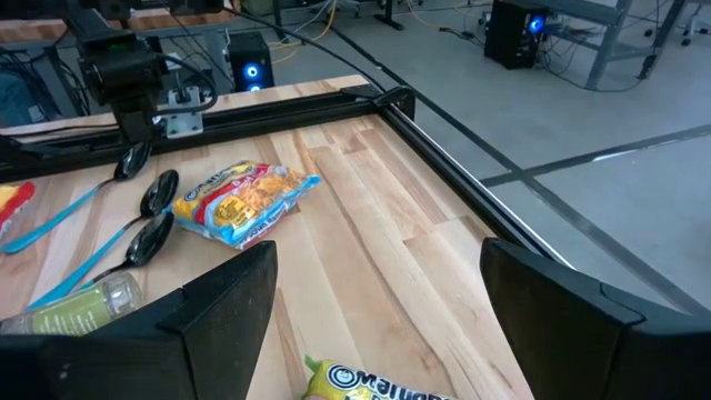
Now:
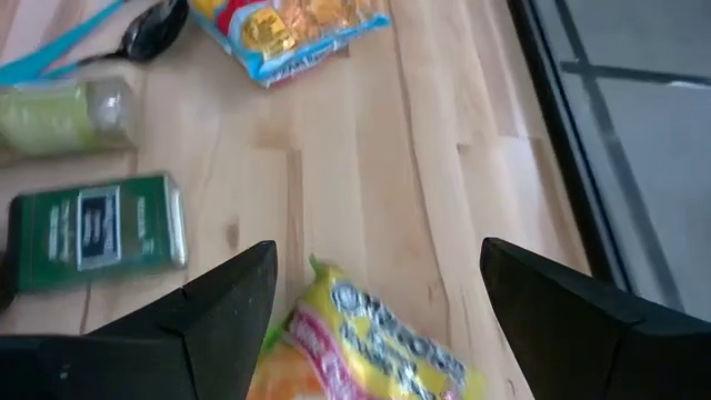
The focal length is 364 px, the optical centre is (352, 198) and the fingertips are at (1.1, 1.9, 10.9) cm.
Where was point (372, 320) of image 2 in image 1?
[371, 389]
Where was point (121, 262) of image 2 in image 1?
out of view
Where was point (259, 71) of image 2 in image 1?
[232, 238]
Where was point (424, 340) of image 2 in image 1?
[426, 395]
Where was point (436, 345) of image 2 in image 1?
[439, 397]
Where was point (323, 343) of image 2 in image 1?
out of view
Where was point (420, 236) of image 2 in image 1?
[398, 317]
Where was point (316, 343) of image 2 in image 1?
out of view
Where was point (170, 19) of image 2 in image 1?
[162, 226]
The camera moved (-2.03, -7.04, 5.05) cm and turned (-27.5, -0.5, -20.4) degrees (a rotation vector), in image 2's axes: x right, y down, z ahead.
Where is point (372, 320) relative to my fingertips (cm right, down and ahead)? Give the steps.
Match in image 1: (371, 389)
Lens distortion: small
With the camera's turn undone = (371, 389) rotated by (27.5, 0.5, 20.4) degrees = (341, 198)
Shift in y = 198 − 320 = -122 px
Pixels from centre = 198 − 198 = 0 px
Depth = (focal length × move down − pixels from centre × move ahead) ÷ shift = (364 × (-7.04) − 0 × 5.05) ÷ (-122) = (-2562.56 − 0) ÷ (-122) = -2562.56 ÷ (-122) = 21.0 cm
Right of the camera = (x − centre x) × depth ÷ focal length = (372 − 352) × 21.0 ÷ 364 = 1.2 cm
Down from the camera = (y − centre y) × depth ÷ focal length = (320 − 198) × 21.0 ÷ 364 = 7.0 cm
Offset = (right, down, depth) − fingertips = (1.2, 7.0, 21.0) − (1.1, 1.9, 10.9) = (0.1, 5.1, 10.1) cm
Between the fingers? no
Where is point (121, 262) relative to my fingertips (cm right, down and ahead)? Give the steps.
Match in image 1: out of view, so can't triangulate
Estimated depth ≈ 19.9 cm
Right of the camera ≈ -12.8 cm
Down from the camera ≈ 3.6 cm
Offset = (right, down, depth) − fingertips = (-12.8, 3.6, 19.9) − (1.1, 1.9, 10.9) = (-13.9, 1.7, 9.0) cm
Between the fingers? no
